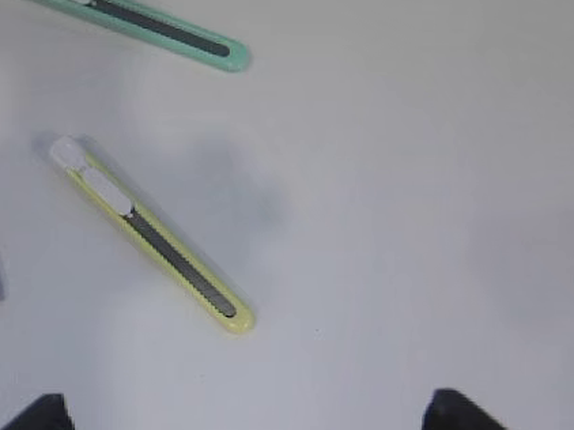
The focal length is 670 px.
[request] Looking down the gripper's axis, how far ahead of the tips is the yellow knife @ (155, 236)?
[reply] That'd be 0.201 m.
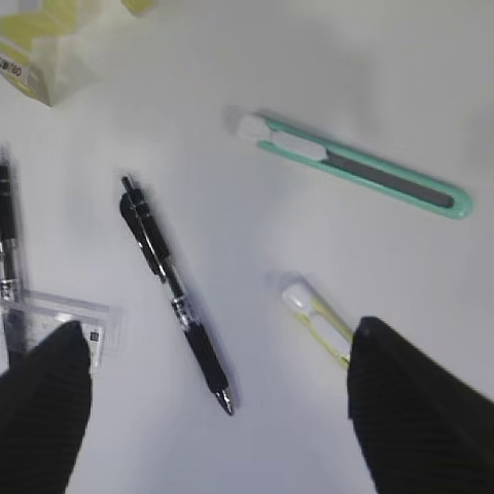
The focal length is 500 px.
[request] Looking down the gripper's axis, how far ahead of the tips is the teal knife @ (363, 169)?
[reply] That'd be 0.154 m.
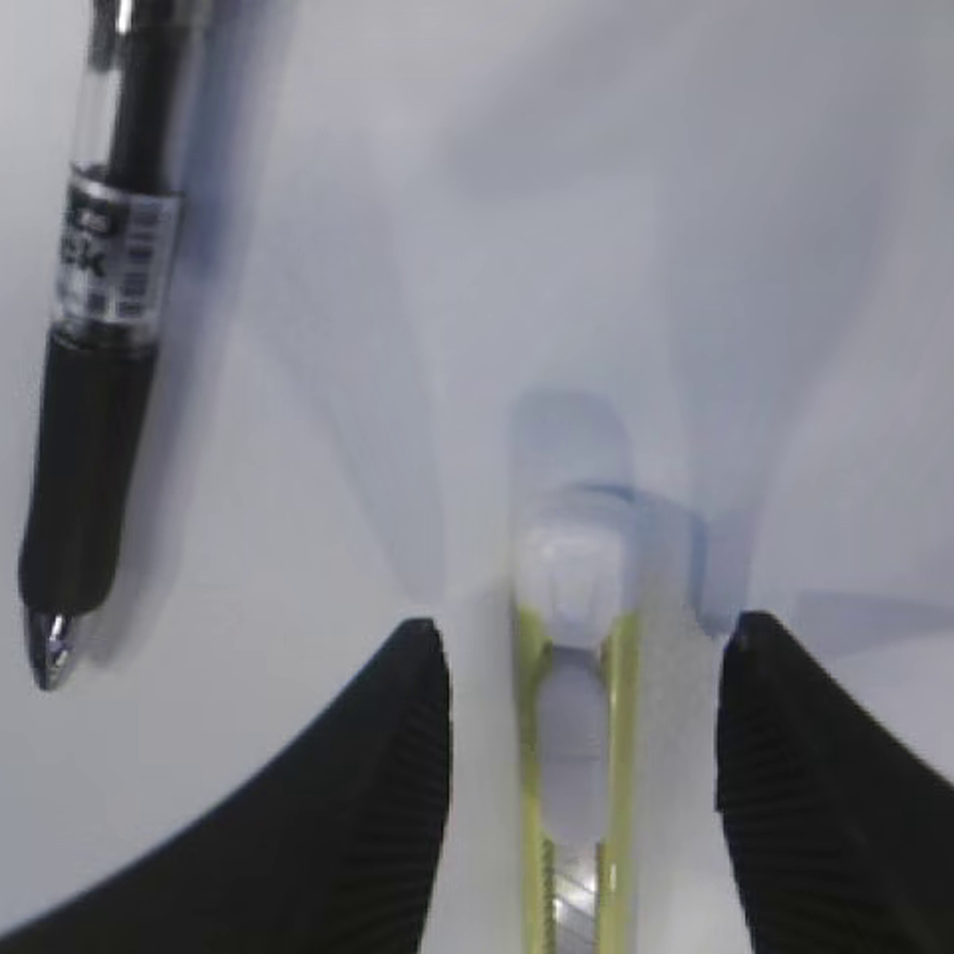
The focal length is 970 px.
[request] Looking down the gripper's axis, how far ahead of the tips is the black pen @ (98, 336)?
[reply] That'd be 0.008 m.
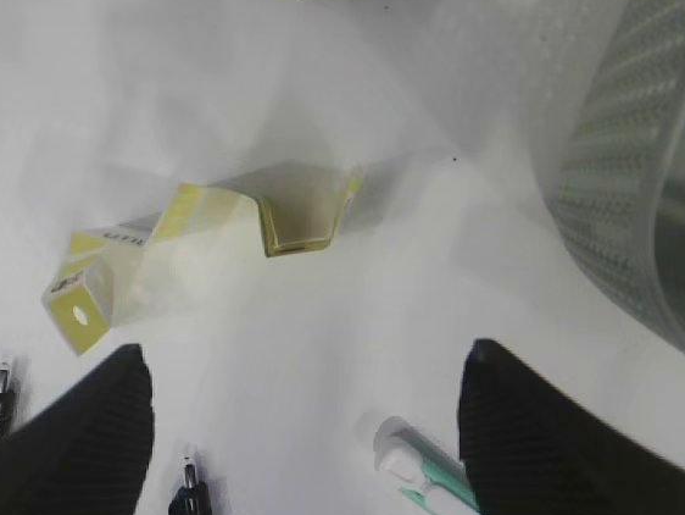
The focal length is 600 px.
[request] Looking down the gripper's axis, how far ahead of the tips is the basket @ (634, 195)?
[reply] That'd be 0.027 m.
